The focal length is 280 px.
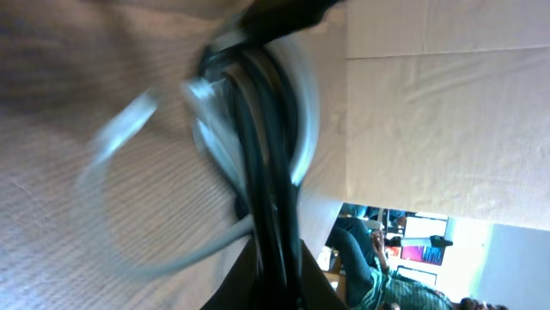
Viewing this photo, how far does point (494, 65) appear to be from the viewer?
0.573 m

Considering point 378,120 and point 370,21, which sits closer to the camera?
point 370,21

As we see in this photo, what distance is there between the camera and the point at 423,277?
8.491 ft

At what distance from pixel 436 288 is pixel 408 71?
155.2cm

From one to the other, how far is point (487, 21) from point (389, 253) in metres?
2.331

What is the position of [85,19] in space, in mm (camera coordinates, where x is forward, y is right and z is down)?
(139, -97, -68)

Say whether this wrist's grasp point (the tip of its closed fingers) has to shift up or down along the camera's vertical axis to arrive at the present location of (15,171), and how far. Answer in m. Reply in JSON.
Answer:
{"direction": "up", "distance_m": 0.027}

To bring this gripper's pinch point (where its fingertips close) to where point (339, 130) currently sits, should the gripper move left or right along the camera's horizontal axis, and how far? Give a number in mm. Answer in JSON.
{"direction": "right", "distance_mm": 150}

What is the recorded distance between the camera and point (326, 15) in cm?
50.0

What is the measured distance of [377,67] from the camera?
66.7cm

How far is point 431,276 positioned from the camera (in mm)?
2603

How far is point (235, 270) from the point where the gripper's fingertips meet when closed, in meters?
0.026

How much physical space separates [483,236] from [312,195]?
309.9 cm

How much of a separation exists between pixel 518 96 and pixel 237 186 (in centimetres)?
63.6

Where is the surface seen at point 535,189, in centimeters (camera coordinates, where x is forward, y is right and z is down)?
(62.5, 58.5, 7.8)

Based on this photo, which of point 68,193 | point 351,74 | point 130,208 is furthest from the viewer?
point 351,74

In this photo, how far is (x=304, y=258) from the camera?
0.255ft

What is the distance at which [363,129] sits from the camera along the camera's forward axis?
2.419ft

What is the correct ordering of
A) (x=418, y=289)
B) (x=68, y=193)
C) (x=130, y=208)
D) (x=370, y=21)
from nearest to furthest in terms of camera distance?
(x=68, y=193)
(x=130, y=208)
(x=370, y=21)
(x=418, y=289)

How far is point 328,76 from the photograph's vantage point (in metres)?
0.552

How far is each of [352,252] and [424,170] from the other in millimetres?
1121

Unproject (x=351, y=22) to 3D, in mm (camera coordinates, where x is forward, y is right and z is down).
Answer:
(654, 174, -312)

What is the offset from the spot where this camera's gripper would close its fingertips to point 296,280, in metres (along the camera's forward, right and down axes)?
(-0.026, 0.006, -0.003)

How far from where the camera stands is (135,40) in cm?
16.5

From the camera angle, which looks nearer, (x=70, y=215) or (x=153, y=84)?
(x=70, y=215)

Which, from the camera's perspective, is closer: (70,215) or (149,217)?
(70,215)

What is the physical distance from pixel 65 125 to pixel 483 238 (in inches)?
138.78
